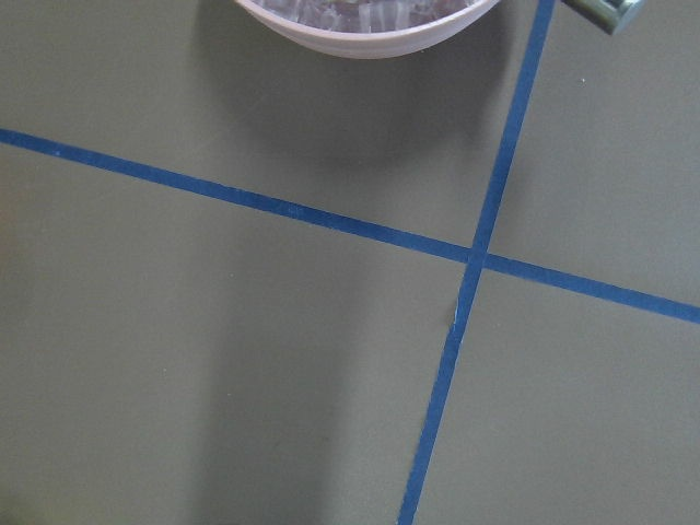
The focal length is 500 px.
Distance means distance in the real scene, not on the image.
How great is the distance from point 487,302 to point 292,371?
0.139 m

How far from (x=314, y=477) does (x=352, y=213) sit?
7.16 inches

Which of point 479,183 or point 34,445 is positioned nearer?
point 479,183

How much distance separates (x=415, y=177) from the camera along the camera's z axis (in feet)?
1.110

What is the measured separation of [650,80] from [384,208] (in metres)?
0.192

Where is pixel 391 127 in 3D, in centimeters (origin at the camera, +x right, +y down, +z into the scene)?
(2.7, -8.9, 33.9)

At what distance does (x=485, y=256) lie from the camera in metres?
0.335

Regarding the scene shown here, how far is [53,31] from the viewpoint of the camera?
35.4 centimetres

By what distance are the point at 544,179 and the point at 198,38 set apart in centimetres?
25.3

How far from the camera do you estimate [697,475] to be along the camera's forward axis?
0.328 metres

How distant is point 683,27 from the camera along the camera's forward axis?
12.85 inches

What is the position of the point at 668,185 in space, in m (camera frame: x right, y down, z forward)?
(0.208, -0.049, 0.328)

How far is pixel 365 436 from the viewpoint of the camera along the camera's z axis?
0.342 metres

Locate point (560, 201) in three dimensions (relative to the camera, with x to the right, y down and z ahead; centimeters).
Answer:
(13.8, -3.9, 33.2)

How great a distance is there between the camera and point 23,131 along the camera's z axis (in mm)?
356

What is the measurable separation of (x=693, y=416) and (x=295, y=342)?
0.266 meters

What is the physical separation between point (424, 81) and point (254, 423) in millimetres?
260

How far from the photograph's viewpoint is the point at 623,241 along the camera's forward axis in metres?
0.330

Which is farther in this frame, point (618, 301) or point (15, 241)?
point (15, 241)

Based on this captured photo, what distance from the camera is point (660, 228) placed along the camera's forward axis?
1.077 ft
